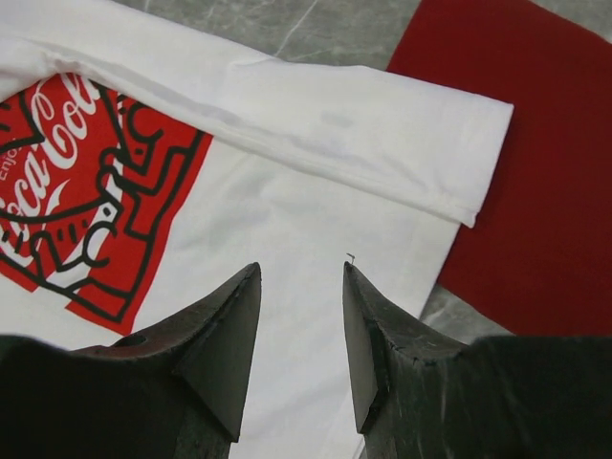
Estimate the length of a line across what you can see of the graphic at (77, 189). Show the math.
Actual size: about 19.9 cm
Edges: (34, 289), (119, 93)
Size in pixels = sqrt((119 - 34)^2 + (289 - 93)^2) = 214 px
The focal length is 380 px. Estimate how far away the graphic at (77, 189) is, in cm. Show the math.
Distance = focal length * actual size / size in pixels = 380 * 19.9 / 214 = 35.3 cm
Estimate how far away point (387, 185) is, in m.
0.260
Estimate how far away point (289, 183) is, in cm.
31.5
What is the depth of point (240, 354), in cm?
11.2
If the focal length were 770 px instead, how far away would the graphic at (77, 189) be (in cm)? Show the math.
Distance = focal length * actual size / size in pixels = 770 * 19.9 / 214 = 71.6 cm
